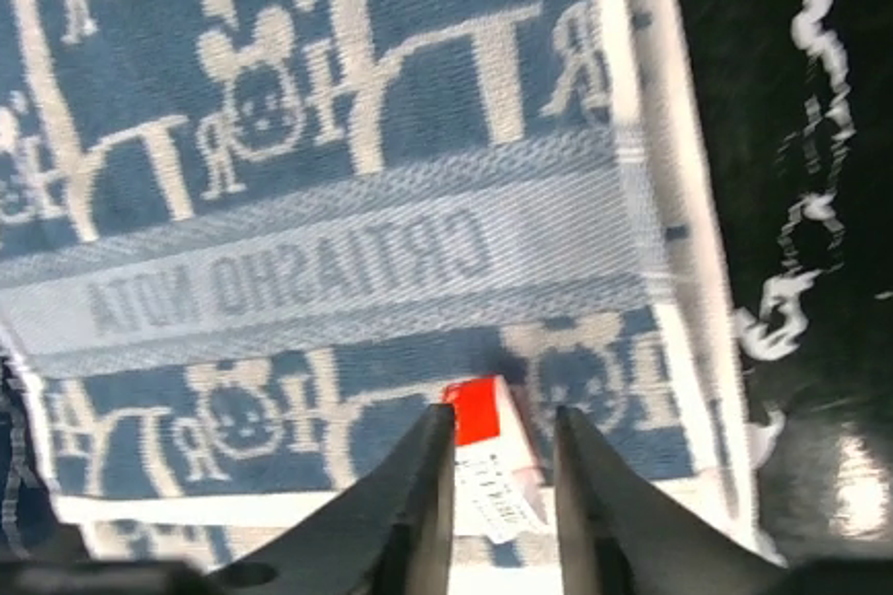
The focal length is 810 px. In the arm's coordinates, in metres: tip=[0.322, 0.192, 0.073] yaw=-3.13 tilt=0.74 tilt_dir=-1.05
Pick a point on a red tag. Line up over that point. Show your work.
Red tag: at (470, 396)
Spot straight below the gripper: (605, 343)
Offset right in the image ~ -0.027 m
Offset up in the image ~ -0.010 m
Image right, in the arm's axes = (cos(yaw), sin(yaw)) = (cos(-3.13), sin(-3.13)) = (-1.000, -0.012)
Image up, in the arm's axes = (-sin(yaw), cos(yaw)) = (0.012, -1.000)
Move = offset right * image right + offset up * image up = -0.027 * (-1.000, -0.012) + (-0.010) * (0.012, -1.000) = (0.027, 0.010) m
Goal = tip + move = (0.322, 0.192) + (0.027, 0.010) = (0.349, 0.202) m
Length of the move = sqrt(0.027**2 + 0.010**2) = 0.029 m
Lined up already (within 0.02 m)? 0.029 >= 0.02, so no
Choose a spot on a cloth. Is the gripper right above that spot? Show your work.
Cloth: at (264, 106)
Spot straight below the gripper: (605, 343)
Offset right in the image ~ -0.095 m
Offset up in the image ~ 0.060 m
Image right, in the arm's axes = (cos(yaw), sin(yaw)) = (cos(-3.13), sin(-3.13)) = (-1.000, -0.012)
Image up, in the arm's axes = (-sin(yaw), cos(yaw)) = (0.012, -1.000)
Move = offset right * image right + offset up * image up = -0.095 * (-1.000, -0.012) + 0.060 * (0.012, -1.000) = (0.096, -0.059) m
Goal = tip + move = (0.322, 0.192) + (0.096, -0.059) = (0.418, 0.133) m
Length of the move = sqrt(0.096**2 + (-0.059)**2) = 0.113 m
Lined up (within 0.02 m)? 0.113 >= 0.02, so no
